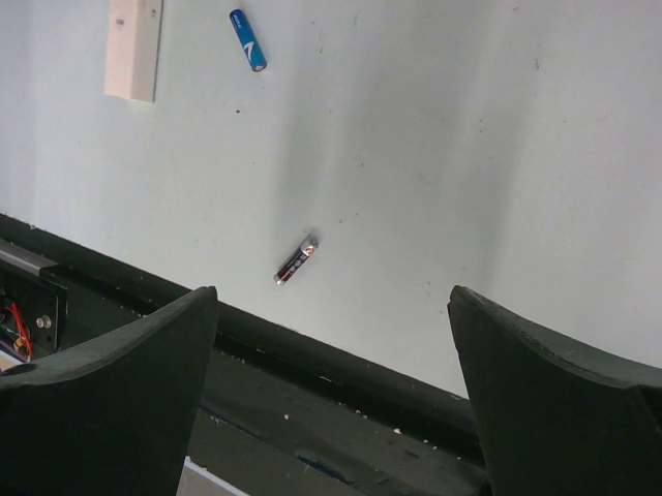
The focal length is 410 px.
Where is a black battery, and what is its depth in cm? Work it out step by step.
Position in the image: (308, 247)
Opposite edges: (276, 283), (316, 238)
Size in the image = sqrt((316 - 276)^2 + (283 - 238)^2) = 60 px
Real size ≈ 4.6 cm
Distance from the camera = focal length * real size / size in the image = 410 * 4.6 / 60 = 31.4 cm
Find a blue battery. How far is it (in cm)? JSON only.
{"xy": [238, 18], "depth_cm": 28.0}
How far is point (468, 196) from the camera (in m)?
0.246
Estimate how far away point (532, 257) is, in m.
0.237
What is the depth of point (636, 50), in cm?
20.3
